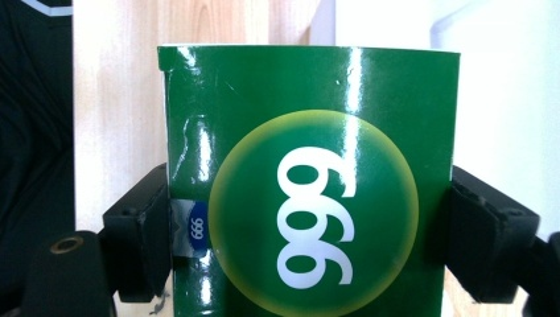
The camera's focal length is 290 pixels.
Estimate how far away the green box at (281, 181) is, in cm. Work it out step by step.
Physical size: about 7.6 cm
Opposite edges: (169, 180), (449, 183)
Apparent size = sqrt((449 - 169)^2 + (183 - 180)^2) = 280 px
Distance from the camera = focal length * physical size / apparent size = 290 * 7.6 / 280 = 7.9 cm
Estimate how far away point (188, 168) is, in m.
0.07
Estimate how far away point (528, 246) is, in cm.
6.5
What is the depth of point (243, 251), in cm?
7.8
